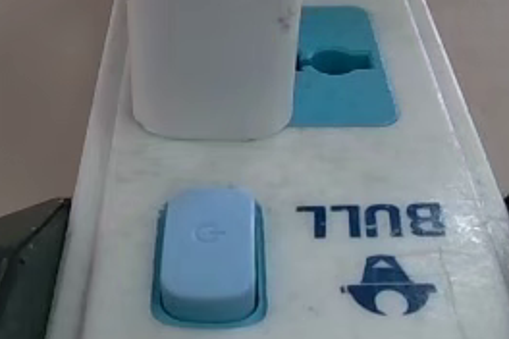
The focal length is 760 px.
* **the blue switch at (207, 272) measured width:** 12 millimetres.
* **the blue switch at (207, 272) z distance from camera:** 86 millimetres.
